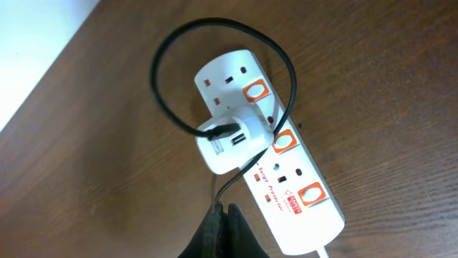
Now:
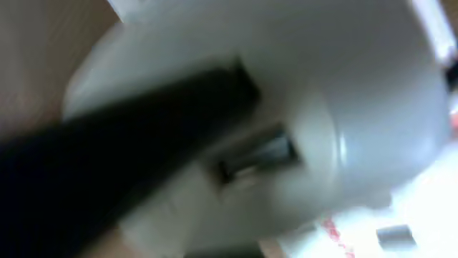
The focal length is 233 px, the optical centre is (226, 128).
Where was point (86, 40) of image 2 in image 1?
[185, 114]
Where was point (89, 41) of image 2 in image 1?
[187, 115]
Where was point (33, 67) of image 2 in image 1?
[158, 121]
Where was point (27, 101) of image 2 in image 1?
[148, 135]
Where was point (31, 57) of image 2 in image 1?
[159, 117]
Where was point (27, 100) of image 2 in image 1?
[148, 135]
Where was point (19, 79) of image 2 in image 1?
[149, 126]
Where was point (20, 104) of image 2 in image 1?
[144, 136]
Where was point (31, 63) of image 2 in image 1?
[158, 120]
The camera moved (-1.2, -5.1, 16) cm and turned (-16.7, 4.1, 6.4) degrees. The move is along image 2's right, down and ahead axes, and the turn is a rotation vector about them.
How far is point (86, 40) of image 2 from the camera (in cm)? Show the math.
Match in image 1: (185, 114)
Lens distortion: small
Without the rotation = (185, 114) rotated by (16.7, -4.1, -6.4) degrees = (159, 48)
Shift in x = 159 - 86 = 73 px
Pixels from centre = 159 - 226 = -67 px
Depth = (focal length * move right - pixels from centre * move ahead) / shift = (233 * (-1.2) - (-67) * 16) / 73 = (-279.6 - (-1072)) / 73 = 792.4 / 73 = 10.9 cm
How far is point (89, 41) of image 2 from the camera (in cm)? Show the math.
Match in image 1: (187, 115)
Lens distortion: small
Without the rotation = (187, 115) rotated by (16.7, -4.1, -6.4) degrees = (161, 49)
Shift in x = 161 - 89 = 72 px
Pixels from centre = 161 - 226 = -65 px
Depth = (focal length * move right - pixels from centre * move ahead) / shift = (233 * (-1.2) - (-65) * 16) / 72 = (-279.6 - (-1040)) / 72 = 760.4 / 72 = 10.6 cm
